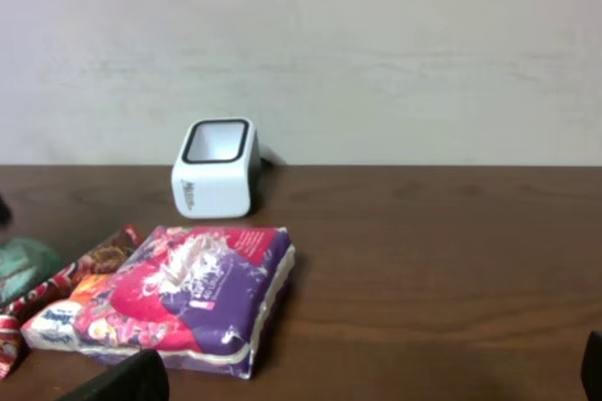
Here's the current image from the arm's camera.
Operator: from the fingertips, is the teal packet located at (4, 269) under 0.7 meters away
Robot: Yes
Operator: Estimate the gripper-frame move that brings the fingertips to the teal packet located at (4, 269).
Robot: Left 0.304 meters, down 0.104 meters and forward 0.224 meters
